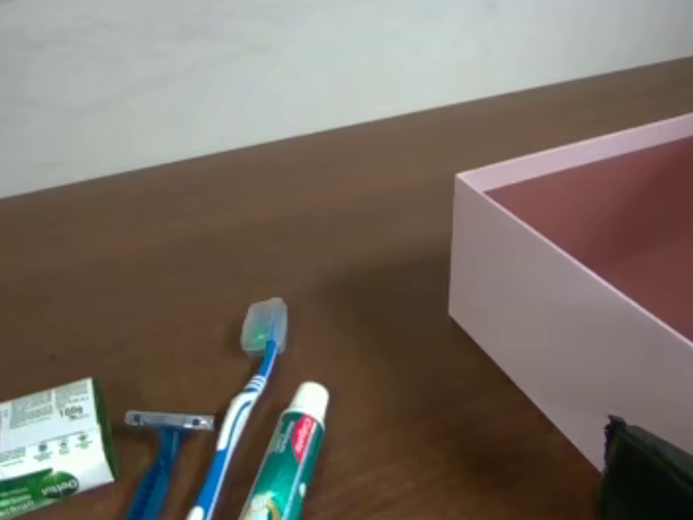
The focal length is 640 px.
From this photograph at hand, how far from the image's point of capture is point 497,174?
0.348 meters

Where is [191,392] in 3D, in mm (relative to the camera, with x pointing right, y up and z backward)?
(-85, -73, -347)

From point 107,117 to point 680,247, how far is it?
46.9cm

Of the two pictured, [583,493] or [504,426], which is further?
[504,426]

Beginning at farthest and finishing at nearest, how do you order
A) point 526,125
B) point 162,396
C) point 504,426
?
1. point 526,125
2. point 162,396
3. point 504,426

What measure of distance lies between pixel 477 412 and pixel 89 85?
1.411 feet

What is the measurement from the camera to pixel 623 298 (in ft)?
0.833

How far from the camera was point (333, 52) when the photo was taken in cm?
61.0

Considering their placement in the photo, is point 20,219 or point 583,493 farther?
point 20,219

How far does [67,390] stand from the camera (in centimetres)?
30.9

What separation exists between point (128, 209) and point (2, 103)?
14.4cm

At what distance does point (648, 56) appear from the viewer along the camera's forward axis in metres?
0.749

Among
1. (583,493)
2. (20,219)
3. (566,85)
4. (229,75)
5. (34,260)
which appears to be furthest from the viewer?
(566,85)

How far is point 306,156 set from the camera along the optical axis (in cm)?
59.9

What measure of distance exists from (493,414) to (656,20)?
595mm

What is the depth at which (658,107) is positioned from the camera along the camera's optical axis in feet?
2.124

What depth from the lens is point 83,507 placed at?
0.943ft

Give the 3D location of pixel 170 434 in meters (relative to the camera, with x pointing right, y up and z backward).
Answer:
(-0.087, -0.085, -0.311)

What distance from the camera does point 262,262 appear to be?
45.3cm

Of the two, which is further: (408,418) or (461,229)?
(461,229)

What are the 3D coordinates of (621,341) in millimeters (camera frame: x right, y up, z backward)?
(107, -32, -261)

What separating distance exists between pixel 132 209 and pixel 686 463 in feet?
1.659

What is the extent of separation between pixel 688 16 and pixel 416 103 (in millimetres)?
341
